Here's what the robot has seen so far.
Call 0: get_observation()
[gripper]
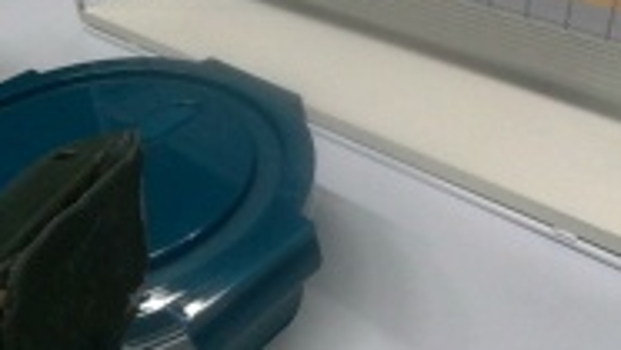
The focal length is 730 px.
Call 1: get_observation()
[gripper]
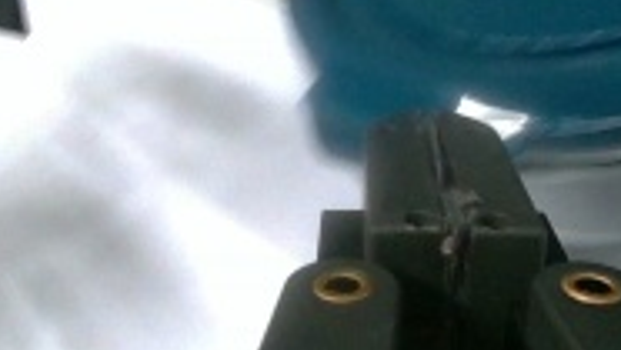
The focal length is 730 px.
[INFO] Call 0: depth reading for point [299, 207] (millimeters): 220
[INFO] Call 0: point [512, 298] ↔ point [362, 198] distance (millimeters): 83
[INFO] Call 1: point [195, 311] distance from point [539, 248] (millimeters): 182
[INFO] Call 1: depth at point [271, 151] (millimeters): 274
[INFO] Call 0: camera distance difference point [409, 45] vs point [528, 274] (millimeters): 129
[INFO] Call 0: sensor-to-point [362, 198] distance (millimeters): 328
